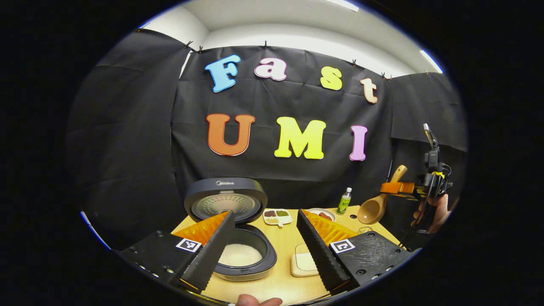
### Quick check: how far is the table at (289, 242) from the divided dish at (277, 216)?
Estimated: 223 mm.

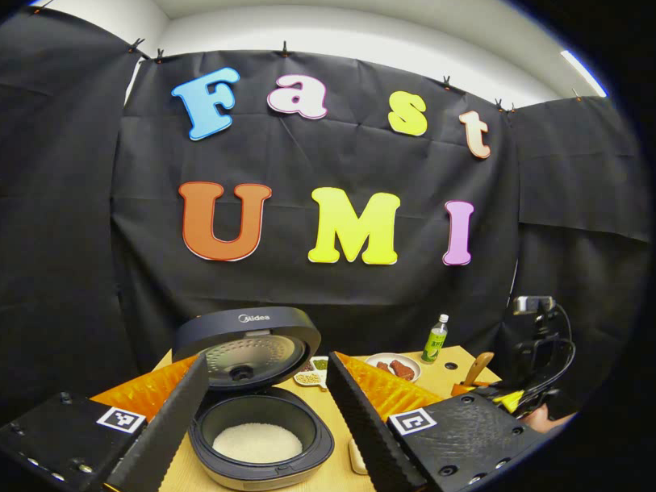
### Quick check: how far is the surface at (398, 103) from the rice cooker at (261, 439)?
Estimated: 1247 mm.

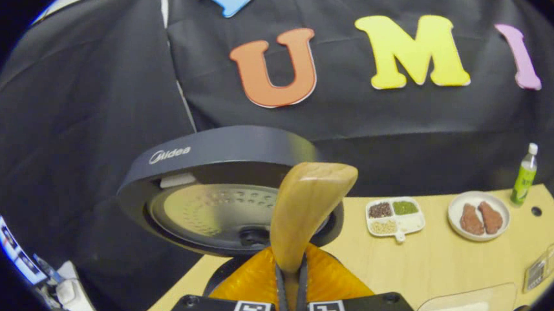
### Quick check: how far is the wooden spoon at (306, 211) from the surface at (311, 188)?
Estimated: 14 mm.

